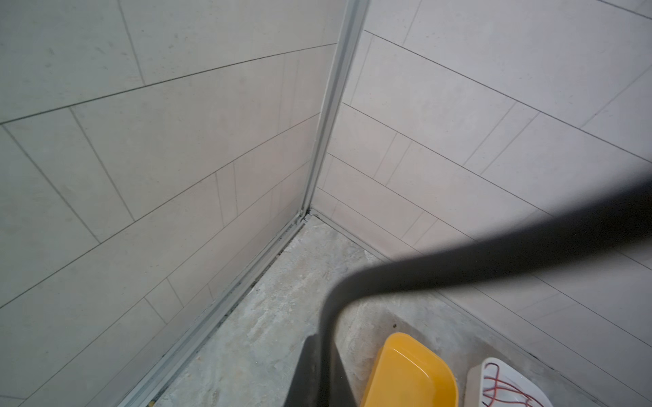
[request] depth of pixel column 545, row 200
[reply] around 43.2 cm
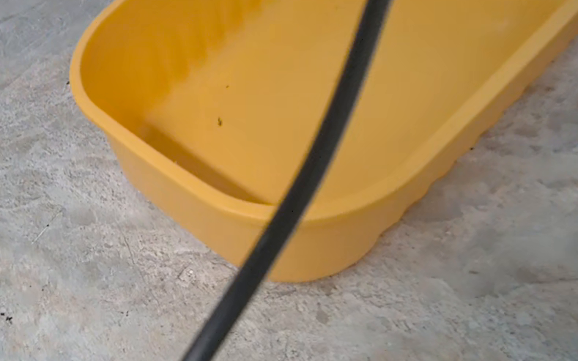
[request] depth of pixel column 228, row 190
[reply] around 25.8 cm
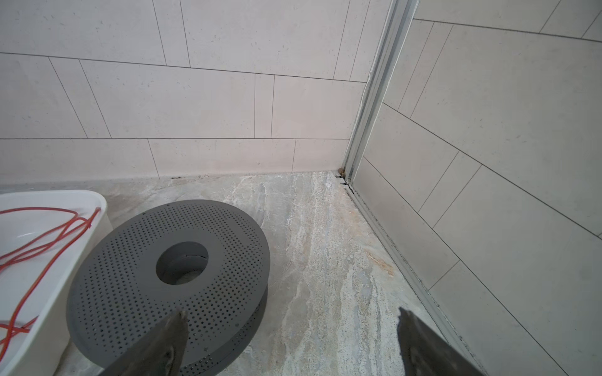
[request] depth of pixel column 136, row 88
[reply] around 36.6 cm
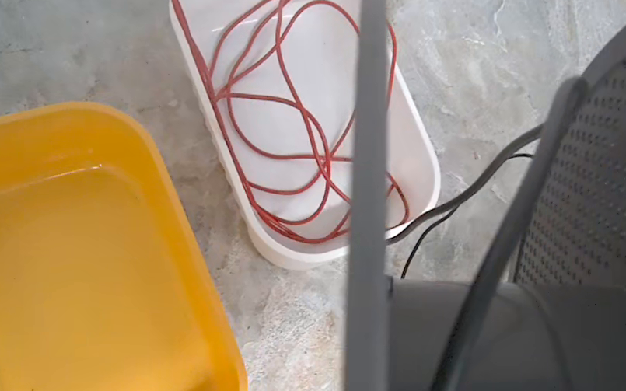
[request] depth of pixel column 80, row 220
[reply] around 40.5 cm
